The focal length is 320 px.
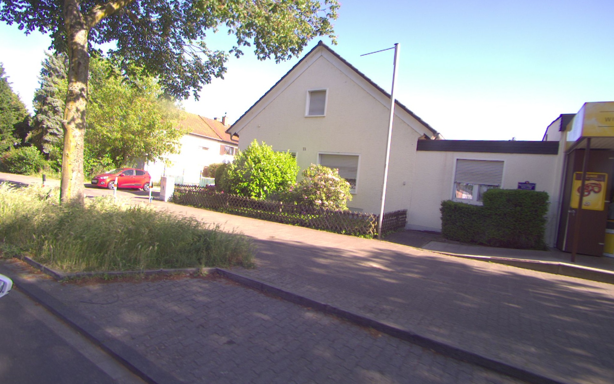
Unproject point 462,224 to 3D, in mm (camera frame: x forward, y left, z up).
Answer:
(8865, -4332, -640)

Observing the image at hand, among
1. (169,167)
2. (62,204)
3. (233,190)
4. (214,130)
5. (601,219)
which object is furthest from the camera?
(214,130)

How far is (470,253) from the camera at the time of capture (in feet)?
25.6

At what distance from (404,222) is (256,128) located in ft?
26.5

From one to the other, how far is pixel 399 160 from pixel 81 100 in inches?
368

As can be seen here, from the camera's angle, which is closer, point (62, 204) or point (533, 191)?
point (62, 204)

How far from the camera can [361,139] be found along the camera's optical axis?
1218 centimetres

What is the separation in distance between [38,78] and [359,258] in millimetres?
46328

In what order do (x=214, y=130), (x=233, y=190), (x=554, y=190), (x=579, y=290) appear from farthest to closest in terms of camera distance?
(x=214, y=130) > (x=233, y=190) > (x=554, y=190) > (x=579, y=290)

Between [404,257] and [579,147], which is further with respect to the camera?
[579,147]

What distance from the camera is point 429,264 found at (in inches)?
255

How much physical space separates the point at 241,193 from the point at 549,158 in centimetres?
988

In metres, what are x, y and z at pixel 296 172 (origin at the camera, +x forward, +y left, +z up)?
(12.97, 0.50, 1.11)

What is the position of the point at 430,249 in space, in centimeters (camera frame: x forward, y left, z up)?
(815, -316, -122)

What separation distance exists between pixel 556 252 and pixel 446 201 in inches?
130

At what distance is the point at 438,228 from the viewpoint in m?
10.7

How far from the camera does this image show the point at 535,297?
4.96 meters

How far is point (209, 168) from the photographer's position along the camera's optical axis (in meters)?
35.9

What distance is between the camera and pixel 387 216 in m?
9.42

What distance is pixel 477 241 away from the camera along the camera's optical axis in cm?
887

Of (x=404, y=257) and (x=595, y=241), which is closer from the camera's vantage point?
(x=404, y=257)

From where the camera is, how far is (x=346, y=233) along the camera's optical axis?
923cm

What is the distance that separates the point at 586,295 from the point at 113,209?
28.8 ft
